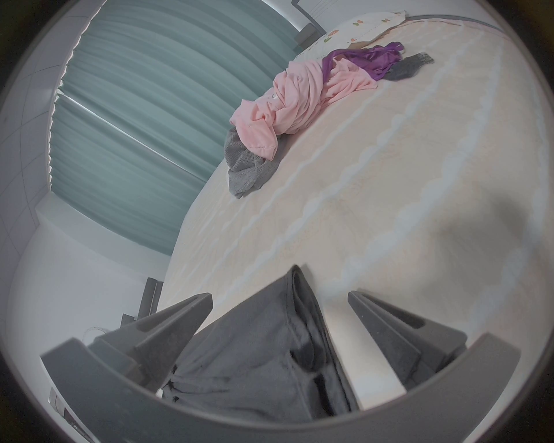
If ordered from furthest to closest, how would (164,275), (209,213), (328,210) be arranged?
(164,275), (209,213), (328,210)

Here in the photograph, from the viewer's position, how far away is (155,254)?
209.8 centimetres

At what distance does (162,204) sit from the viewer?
5.260 ft

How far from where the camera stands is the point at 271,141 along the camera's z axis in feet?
0.794

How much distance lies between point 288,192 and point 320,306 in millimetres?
146

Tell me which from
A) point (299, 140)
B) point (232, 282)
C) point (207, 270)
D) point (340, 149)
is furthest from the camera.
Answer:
point (207, 270)

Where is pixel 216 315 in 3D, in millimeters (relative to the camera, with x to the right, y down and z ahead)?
(-96, 150, 206)

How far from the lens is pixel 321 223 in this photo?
14.1cm

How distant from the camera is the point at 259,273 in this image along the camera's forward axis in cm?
17.6

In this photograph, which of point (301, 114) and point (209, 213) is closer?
point (301, 114)

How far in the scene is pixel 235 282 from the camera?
0.206 meters

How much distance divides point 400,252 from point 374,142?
0.118 m

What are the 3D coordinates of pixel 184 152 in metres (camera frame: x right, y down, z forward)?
(-0.926, -0.699, 1.274)

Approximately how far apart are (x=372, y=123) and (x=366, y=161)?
65 mm

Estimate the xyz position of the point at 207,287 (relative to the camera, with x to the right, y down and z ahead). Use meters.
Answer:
(-0.141, 0.134, 0.272)

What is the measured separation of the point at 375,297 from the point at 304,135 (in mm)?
269

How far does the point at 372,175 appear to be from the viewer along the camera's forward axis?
0.119 m

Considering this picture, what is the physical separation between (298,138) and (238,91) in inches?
51.08

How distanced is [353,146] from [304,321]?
185 millimetres

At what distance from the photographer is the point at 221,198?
0.487 metres

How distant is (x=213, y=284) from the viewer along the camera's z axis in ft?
0.840

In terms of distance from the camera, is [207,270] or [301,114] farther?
[207,270]

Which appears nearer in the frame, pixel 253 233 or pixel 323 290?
pixel 323 290
